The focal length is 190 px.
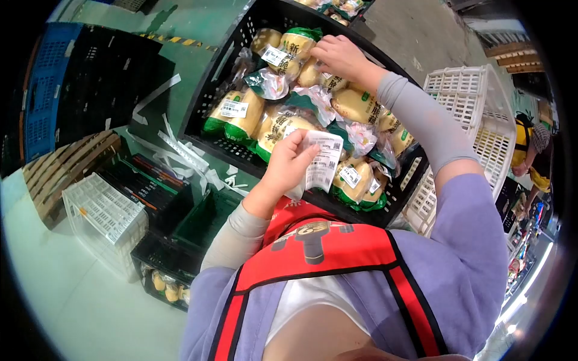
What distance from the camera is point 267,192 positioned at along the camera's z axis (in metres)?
0.30

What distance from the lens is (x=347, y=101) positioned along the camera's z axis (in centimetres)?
40.3

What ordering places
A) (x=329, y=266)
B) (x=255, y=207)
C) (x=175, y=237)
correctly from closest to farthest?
(x=329, y=266), (x=255, y=207), (x=175, y=237)

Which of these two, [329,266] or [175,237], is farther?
[175,237]

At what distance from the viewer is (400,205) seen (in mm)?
453

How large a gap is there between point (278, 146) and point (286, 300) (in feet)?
0.76

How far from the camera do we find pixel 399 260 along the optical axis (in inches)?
6.96

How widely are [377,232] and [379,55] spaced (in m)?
0.37

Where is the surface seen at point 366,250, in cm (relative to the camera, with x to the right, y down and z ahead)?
(10.8, 9.3, 20.6)

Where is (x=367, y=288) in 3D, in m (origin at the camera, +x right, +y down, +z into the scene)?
(0.097, 0.126, 0.167)

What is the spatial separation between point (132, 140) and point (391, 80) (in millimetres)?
1705

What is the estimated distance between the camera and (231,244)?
30.6 centimetres

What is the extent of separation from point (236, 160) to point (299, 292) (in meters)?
0.29

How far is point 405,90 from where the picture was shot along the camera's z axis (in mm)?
244

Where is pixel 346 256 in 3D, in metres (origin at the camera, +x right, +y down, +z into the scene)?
(0.080, 0.098, 0.206)

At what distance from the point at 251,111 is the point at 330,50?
0.22 metres

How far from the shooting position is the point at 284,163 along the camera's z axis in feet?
0.99

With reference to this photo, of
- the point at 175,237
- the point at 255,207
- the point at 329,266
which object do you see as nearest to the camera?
the point at 329,266

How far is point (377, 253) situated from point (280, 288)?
12.8 cm

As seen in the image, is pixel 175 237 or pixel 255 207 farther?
pixel 175 237

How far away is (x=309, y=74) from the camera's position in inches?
15.80

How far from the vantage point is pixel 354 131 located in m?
0.42
